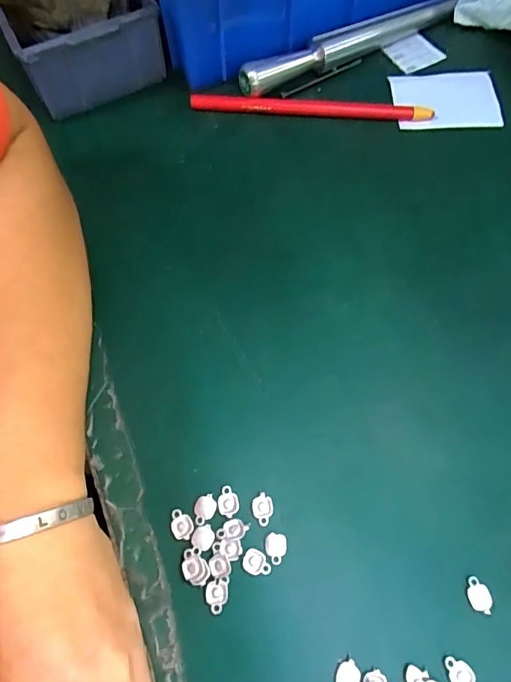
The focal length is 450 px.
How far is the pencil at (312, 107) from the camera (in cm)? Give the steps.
Edge pixels: (189, 101), (434, 115)
Physical size parallel to the image plane ≈ 17.3 cm
Size in the image = sqrt((434 - 189)^2 + (115 - 101)^2) = 245 px
Depth = focal length * physical size / size in the image = 450 * 17.3 / 245 = 31.8 cm
